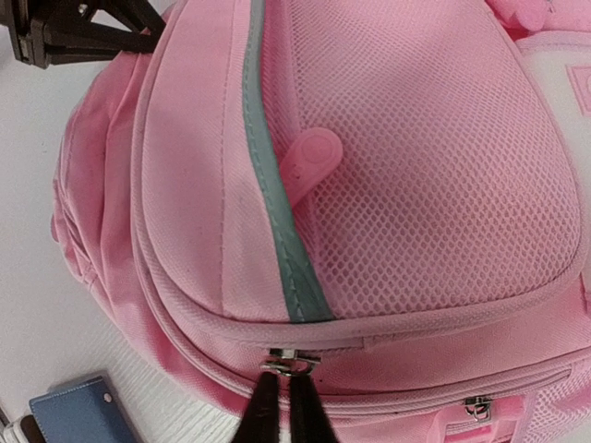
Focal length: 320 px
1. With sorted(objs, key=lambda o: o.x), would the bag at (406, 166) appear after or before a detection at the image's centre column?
after
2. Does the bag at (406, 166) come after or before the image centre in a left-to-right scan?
after
